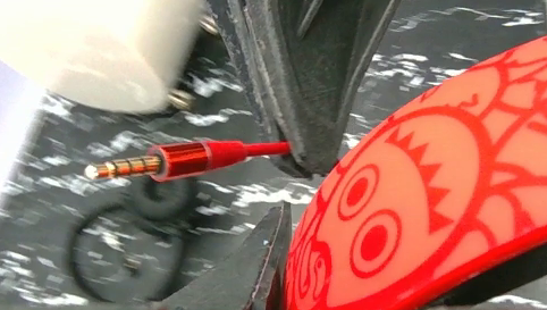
<question>How long would a straight line from the spot at pixel column 87, row 77 to the spot at pixel column 134, row 137 be in cm? Digits only.</question>
<answer>13.2</answer>
<question>Distance from camera to the spot at pixel column 407, row 50 minus distance to the spot at pixel column 422, row 186: what is it in cm? Digits only.</question>
<answer>51.5</answer>
<question>Could you estimate how far the spot at pixel column 541, row 6 is from the camera in cm? Digits only.</question>
<answer>52.8</answer>
